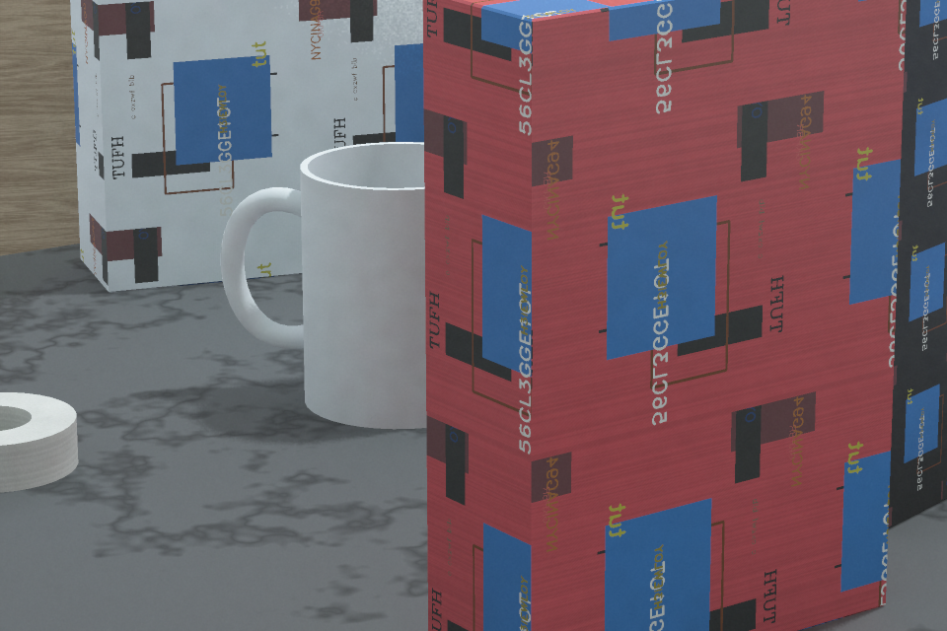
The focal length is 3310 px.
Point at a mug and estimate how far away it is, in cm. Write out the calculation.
Pixel: (350, 282)
Edges: (322, 151), (324, 417)
Size in pixels = √((324 − 322)² + (417 − 151)²) = 266 px
Physical size ≈ 11.0 cm
Depth = focal length × physical size ÷ size in pixels = 3310 × 11.0 ÷ 266 = 136.9 cm
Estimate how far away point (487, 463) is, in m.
1.062
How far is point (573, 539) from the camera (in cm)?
106.0
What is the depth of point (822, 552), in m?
1.128
